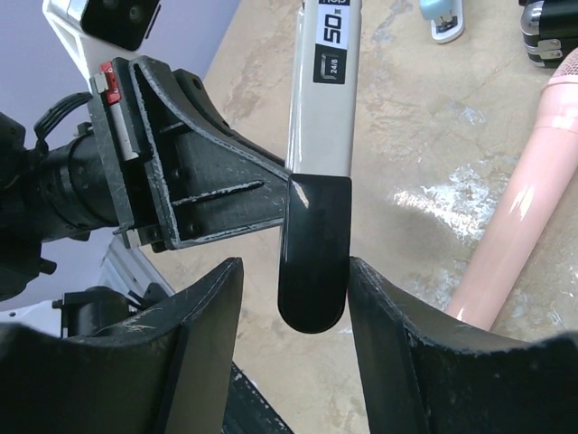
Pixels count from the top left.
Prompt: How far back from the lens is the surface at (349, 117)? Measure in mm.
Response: 141 mm

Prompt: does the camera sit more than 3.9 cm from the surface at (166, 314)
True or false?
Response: True

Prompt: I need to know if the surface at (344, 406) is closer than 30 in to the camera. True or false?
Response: True

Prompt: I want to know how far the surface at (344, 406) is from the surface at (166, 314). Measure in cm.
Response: 28.7 cm

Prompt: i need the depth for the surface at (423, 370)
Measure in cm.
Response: 6.2 cm

